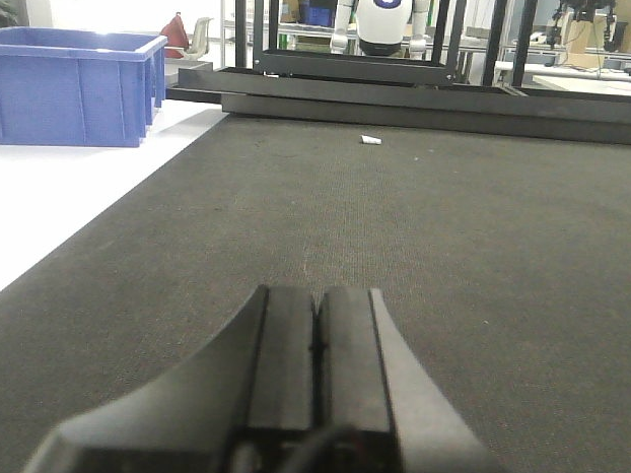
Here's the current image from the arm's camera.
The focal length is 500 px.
Q1. What distance separates the spot at pixel (111, 190) from the camera in millimeters? Leave out the unit.
A1. 671

Q2. Distance of the blue bin at (76, 84) from camera < 1800 millimetres? Write 1 for yes and 0 for no.
A2. 1

Q3. hey which is further back, the spot at pixel (616, 270) or the spot at pixel (338, 360)
A3. spot at pixel (616, 270)

Q4. Quick one: depth of the spot at pixel (150, 401) in millimeters? Leave out the unit.
A4. 73

Q5. distance camera the spot at pixel (553, 256)
Measure in millimeters. Leave out the unit.
A5. 508

Q6. Tell me if the spot at pixel (74, 110) is beyond 2000 millimetres from the camera. Write 1 for yes and 0 for no.
A6. 0

Q7. What's the camera depth reading for the spot at pixel (102, 46) in millimeters? Leave out the unit.
A7. 1152

Q8. What distance separates the blue bin at (76, 84) from the spot at pixel (111, 190) in millimeters? Leave out the unit.
A8. 255

